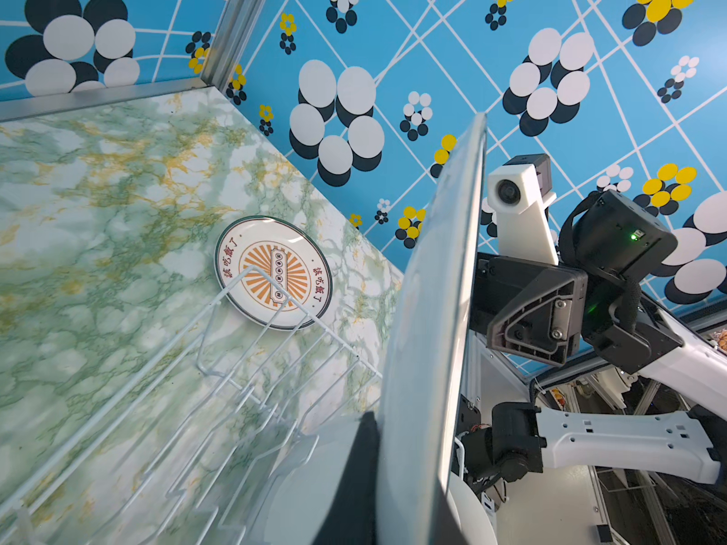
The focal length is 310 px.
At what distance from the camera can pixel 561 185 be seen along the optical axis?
0.540 metres

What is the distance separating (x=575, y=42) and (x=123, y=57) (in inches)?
26.67

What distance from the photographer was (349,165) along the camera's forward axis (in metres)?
0.651

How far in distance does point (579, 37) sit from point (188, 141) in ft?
2.049

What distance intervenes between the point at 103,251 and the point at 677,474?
720mm

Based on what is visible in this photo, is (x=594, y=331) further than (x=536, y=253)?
Yes

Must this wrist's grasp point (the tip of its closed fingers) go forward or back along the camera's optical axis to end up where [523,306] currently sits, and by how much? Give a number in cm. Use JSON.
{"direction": "forward", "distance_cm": 9.8}

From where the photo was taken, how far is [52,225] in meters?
0.335

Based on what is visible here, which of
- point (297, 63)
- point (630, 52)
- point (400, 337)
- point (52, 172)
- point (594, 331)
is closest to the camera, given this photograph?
point (400, 337)

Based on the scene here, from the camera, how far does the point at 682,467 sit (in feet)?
1.170

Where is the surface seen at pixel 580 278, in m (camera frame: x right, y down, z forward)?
(0.152, 0.004, 0.203)

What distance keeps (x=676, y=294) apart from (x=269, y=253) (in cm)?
78.5

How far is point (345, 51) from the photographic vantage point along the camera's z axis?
0.537 metres

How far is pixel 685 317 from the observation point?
58.4 centimetres

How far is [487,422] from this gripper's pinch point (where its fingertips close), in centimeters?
64.2

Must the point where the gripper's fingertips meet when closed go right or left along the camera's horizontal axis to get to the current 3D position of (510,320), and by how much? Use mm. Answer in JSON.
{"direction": "right", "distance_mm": 89}

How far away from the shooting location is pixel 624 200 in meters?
0.241

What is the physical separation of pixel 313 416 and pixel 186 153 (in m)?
0.404

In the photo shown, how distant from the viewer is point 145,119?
0.461 m

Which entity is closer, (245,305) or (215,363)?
(215,363)

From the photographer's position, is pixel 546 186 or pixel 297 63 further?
pixel 297 63

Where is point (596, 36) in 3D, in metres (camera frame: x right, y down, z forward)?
(0.356, -0.336, 0.417)

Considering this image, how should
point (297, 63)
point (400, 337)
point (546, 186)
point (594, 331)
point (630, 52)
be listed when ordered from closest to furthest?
point (400, 337) → point (546, 186) → point (594, 331) → point (630, 52) → point (297, 63)

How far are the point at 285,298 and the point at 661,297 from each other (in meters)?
0.737

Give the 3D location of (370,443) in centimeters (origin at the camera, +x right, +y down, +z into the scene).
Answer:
(0.3, 4.0, 8.1)

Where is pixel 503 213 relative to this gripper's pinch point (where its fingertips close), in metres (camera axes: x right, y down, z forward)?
(0.109, -0.091, 0.146)

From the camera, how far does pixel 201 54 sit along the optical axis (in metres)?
0.565
